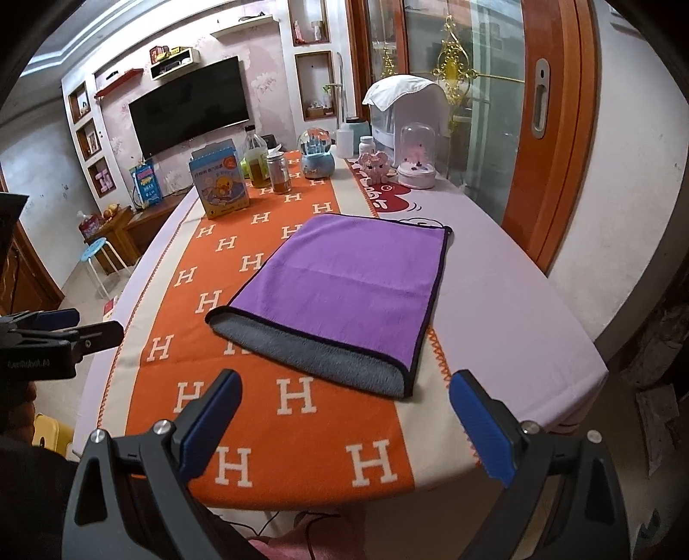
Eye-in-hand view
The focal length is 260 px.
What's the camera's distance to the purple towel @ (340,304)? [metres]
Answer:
It's roughly 0.367m from the lens.
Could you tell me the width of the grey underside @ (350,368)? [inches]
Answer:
Roughly 1.5in.
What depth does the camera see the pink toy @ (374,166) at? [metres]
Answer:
It's roughly 0.631m from the lens.
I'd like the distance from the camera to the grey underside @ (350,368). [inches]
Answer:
I'd say 11.2in.
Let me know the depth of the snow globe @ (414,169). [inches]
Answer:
I'd estimate 24.1in.
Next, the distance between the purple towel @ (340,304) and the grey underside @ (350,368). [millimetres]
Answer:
My estimate is 108mm.
